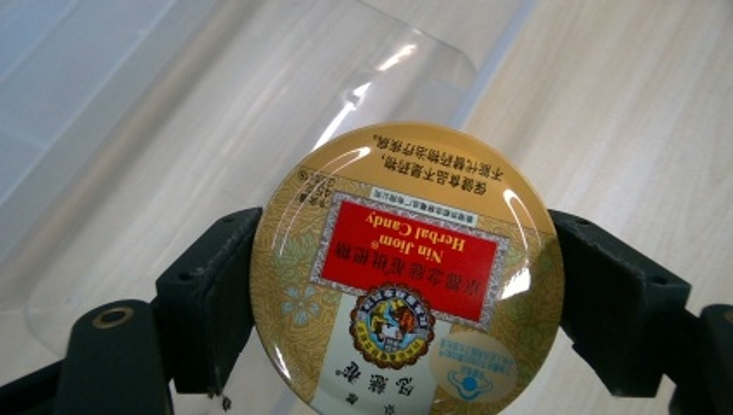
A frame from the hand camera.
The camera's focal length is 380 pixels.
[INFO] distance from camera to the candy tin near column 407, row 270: 3.1 inches
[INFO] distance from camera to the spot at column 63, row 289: 9.1 inches
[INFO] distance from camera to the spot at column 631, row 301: 2.6 inches
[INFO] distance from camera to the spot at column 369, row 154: 3.2 inches
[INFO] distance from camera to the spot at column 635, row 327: 2.6 inches
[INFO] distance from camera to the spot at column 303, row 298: 3.1 inches
